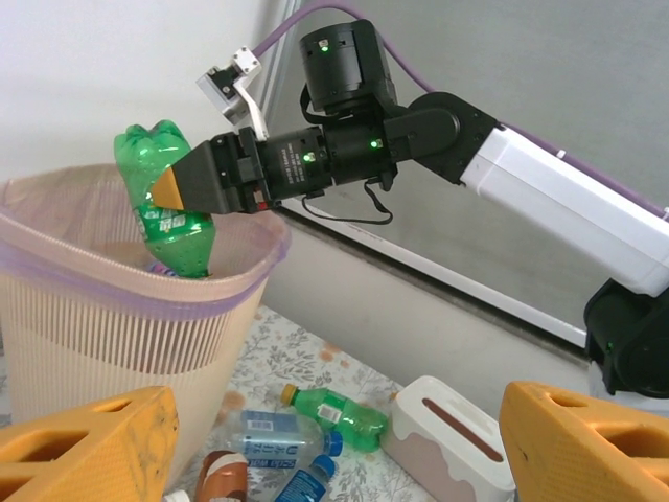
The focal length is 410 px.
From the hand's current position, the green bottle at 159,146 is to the left.
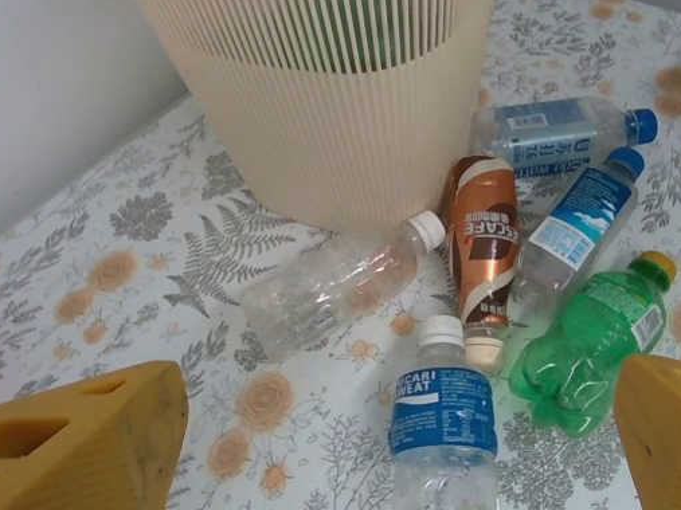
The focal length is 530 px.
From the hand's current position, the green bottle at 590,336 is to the right.
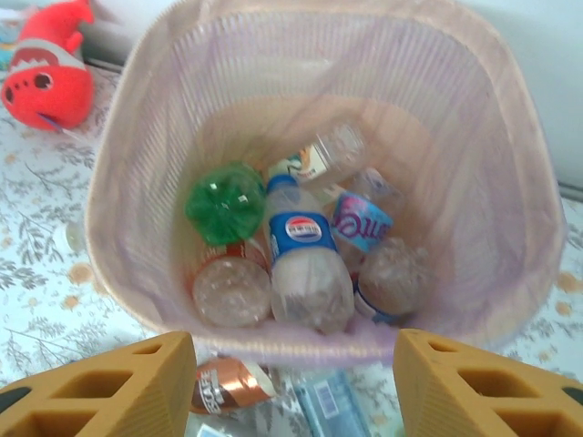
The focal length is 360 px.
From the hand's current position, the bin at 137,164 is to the left.
